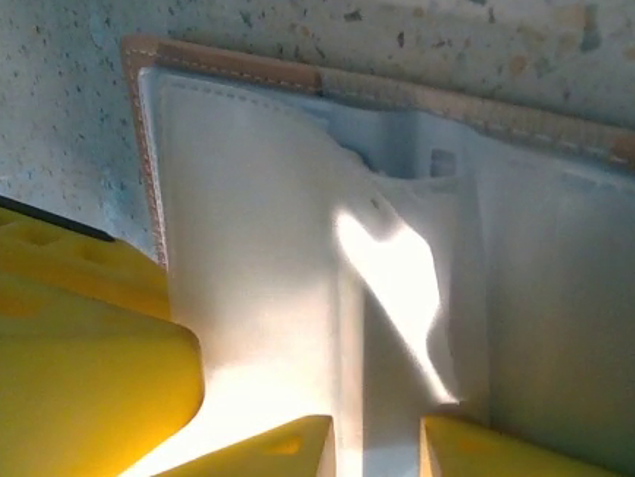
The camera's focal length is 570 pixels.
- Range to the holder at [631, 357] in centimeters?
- 6.2cm.
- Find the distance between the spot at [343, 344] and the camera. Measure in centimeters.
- 9.7cm.
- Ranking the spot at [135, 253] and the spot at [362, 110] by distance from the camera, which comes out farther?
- The spot at [135, 253].
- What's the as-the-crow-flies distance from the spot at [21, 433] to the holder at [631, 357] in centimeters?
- 7.7cm.
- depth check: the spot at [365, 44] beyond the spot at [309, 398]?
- No.
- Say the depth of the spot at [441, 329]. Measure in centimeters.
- 8.1cm.
